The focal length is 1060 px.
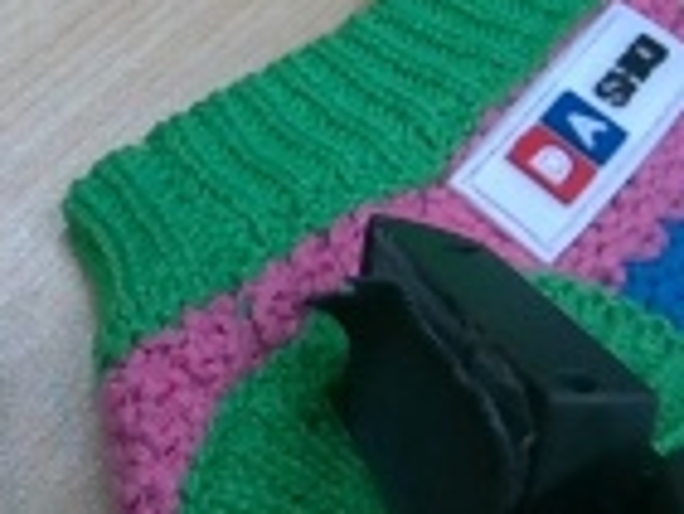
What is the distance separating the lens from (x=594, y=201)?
4.62 inches

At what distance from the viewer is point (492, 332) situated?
0.083 meters

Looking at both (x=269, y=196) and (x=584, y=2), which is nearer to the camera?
(x=269, y=196)

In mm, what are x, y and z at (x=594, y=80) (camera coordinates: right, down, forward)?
(26, -19, 127)

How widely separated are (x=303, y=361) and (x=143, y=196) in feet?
0.078

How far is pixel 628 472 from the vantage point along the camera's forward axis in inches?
3.04

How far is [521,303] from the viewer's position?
0.088 metres

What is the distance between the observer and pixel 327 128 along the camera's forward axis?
0.380 ft

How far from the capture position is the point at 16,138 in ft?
0.401

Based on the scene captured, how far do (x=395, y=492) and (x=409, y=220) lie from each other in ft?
0.100

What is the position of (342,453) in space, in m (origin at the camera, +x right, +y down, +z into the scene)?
(0.000, 0.017, 0.096)

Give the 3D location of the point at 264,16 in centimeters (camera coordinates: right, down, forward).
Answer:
(-1.1, -3.1, 14.2)

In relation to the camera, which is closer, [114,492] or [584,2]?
[114,492]

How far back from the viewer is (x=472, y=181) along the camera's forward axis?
0.115 meters

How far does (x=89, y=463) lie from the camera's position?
0.105 metres

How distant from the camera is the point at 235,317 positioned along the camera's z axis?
0.099 meters

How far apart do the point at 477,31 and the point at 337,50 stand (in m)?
0.017

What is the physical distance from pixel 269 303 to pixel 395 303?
0.014 metres

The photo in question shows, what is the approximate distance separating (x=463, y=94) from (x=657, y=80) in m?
0.023

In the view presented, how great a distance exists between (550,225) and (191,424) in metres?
0.044
